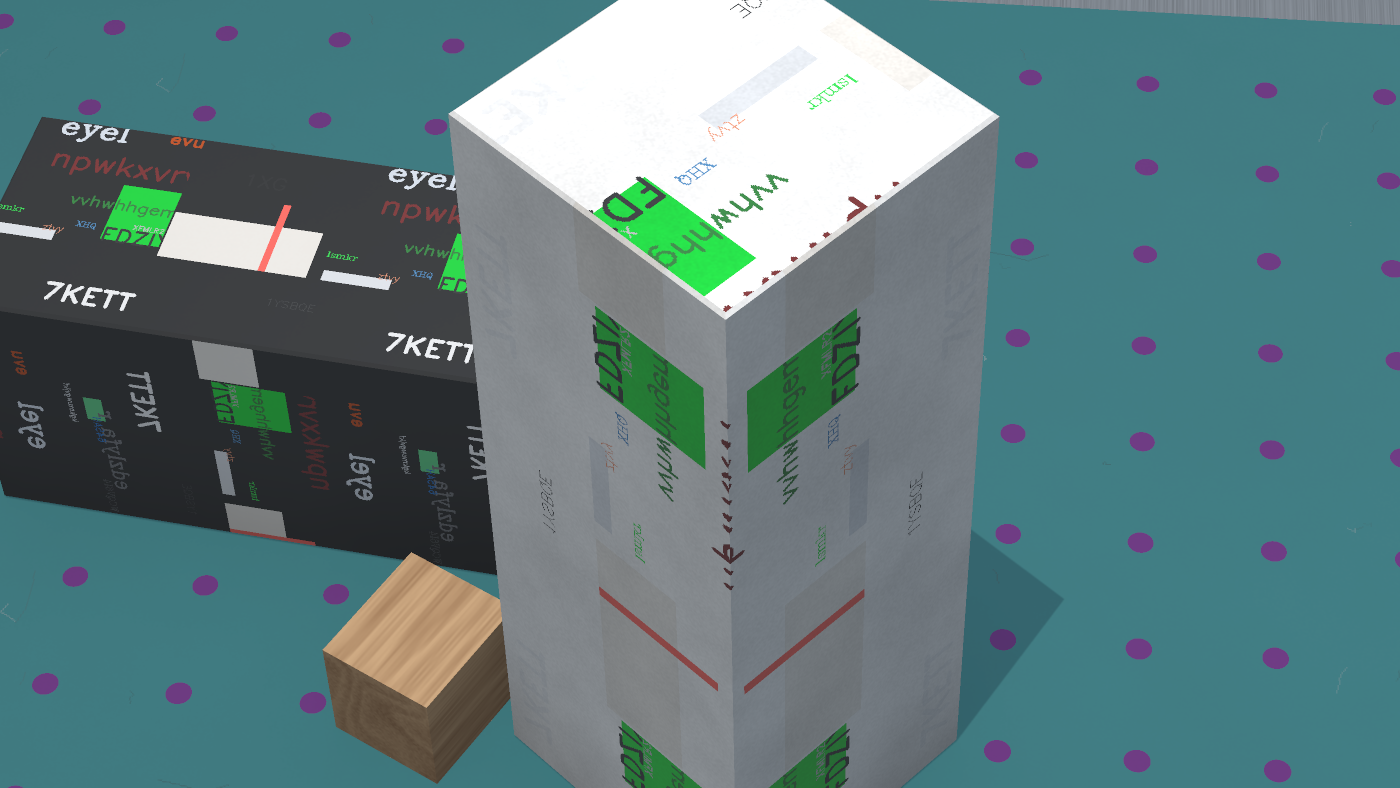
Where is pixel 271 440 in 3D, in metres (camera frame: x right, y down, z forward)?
(-0.104, 0.011, 0.802)

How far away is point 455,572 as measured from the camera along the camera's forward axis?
82.6cm

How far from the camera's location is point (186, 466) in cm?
81.7

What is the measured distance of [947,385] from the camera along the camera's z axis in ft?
2.23

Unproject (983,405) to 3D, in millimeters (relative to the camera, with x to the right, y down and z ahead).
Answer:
(73, 3, 858)

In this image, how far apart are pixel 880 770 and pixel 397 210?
17.9cm

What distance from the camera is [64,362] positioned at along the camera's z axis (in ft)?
2.61

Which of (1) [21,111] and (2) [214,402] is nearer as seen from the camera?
(2) [214,402]

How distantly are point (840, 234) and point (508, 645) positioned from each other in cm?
18.8

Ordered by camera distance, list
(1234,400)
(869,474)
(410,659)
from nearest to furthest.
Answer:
(869,474), (410,659), (1234,400)

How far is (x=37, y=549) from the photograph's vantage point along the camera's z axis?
2.733ft

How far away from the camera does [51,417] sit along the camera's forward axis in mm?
814

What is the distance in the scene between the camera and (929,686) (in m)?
0.76

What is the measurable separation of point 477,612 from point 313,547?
0.07 meters

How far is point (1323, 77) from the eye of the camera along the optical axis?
93.5 centimetres

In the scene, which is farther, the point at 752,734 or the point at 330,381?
the point at 330,381

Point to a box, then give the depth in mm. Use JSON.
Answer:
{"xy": [241, 343], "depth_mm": 778}

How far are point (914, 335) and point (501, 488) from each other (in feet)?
0.36
